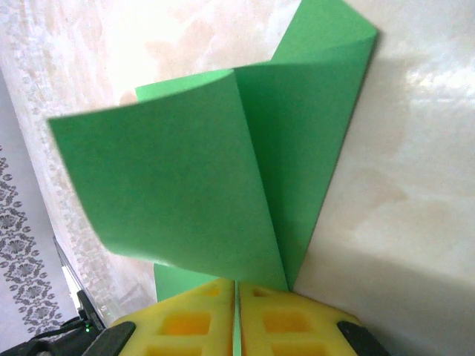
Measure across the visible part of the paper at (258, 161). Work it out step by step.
True span ≈ 5.4 cm
Edge pixels: (100, 237), (348, 119)
Span in the image = √((348 - 100)² + (237 - 119)²) = 275 px
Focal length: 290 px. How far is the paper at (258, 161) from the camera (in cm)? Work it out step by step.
Distance = focal length · true span / span in the image = 290 · 5.4 / 275 = 5.7 cm
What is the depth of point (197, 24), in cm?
7.7
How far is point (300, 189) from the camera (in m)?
0.063
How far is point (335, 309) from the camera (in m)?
0.069
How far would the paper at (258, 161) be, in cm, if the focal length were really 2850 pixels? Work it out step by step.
Distance = focal length · true span / span in the image = 2850 · 5.4 / 275 = 56.0 cm
